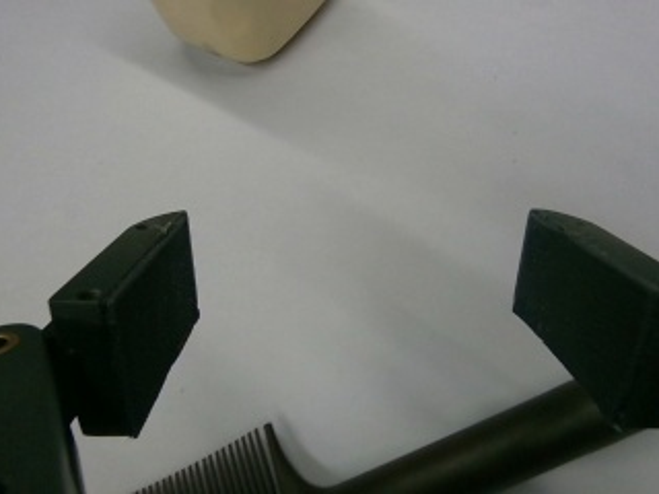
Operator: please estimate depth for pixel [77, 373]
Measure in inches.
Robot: 2.8 inches
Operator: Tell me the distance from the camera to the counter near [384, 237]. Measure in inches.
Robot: 7.1 inches
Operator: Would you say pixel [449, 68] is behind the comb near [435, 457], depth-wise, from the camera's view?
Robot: Yes
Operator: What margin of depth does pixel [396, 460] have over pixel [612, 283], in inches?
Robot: 2.6 inches
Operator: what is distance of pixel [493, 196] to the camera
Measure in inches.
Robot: 7.1 inches
